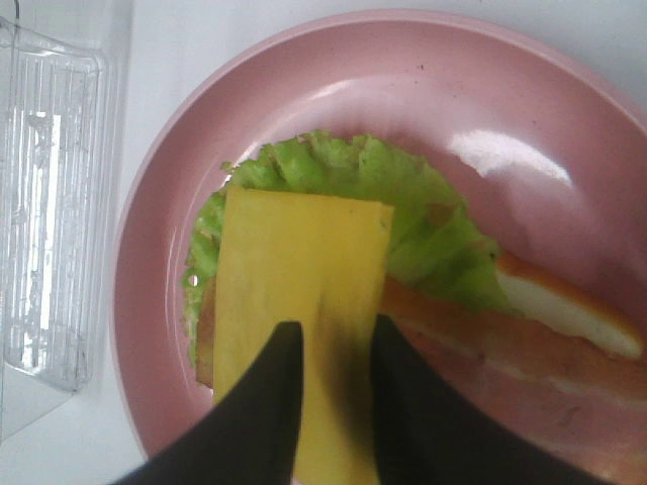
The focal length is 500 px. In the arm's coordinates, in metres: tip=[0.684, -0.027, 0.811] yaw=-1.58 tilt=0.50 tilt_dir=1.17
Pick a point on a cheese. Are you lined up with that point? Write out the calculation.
Cheese: at (294, 263)
Going straight down, the gripper lands at: (324, 354)
Offset right in the image ≈ -0.015 m
Offset up in the image ≈ 0.018 m
Image right, in the arm's axes = (cos(yaw), sin(yaw)) = (cos(-1.58), sin(-1.58)) = (-0.009, -1.000)
Image up, in the arm's axes = (-sin(yaw), cos(yaw)) = (1.000, -0.009)
Move = offset right * image right + offset up * image up = -0.015 * (-0.009, -1.000) + 0.018 * (1.000, -0.009) = (0.018, 0.015) m
New position = tip + move = (0.684, -0.027) + (0.018, 0.015) = (0.702, -0.012) m
Length of the move = sqrt(0.018^2 + 0.015^2) = 0.023 m
Lined up (within 0.02 m)? 0.023 >= 0.02, so no
